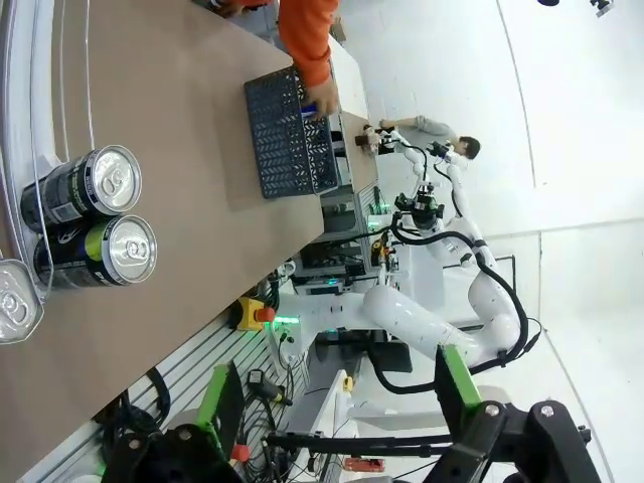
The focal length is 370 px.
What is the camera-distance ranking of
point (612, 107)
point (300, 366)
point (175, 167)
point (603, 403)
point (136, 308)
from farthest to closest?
point (612, 107) → point (603, 403) → point (300, 366) → point (175, 167) → point (136, 308)

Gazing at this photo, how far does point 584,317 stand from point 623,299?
73.6cm

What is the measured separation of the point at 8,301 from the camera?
0.513 feet

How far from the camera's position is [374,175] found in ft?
10.410

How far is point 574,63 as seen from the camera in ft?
11.249

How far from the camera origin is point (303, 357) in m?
1.224

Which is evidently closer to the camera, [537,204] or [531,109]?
[531,109]

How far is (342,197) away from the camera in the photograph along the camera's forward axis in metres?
2.742

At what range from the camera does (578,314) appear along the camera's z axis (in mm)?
4394

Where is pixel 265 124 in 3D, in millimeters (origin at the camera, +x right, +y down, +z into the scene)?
(-127, -272, 773)

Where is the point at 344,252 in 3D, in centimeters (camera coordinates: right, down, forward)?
(18.2, 4.0, 301.2)

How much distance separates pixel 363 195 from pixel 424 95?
7.182 feet

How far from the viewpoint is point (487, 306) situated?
1014mm

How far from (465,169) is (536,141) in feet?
3.382

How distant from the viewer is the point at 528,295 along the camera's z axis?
4545 millimetres

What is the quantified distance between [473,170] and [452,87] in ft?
3.534

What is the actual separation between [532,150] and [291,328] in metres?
4.252

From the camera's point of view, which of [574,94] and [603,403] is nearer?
[603,403]

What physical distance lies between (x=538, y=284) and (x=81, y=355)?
5.274 metres

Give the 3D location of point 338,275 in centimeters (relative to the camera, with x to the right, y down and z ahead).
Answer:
(13.6, 23.6, 307.9)

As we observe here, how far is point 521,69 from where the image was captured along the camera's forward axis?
3.679 meters

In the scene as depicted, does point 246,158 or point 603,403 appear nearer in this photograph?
point 246,158

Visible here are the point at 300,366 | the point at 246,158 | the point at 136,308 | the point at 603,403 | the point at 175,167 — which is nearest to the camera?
the point at 136,308
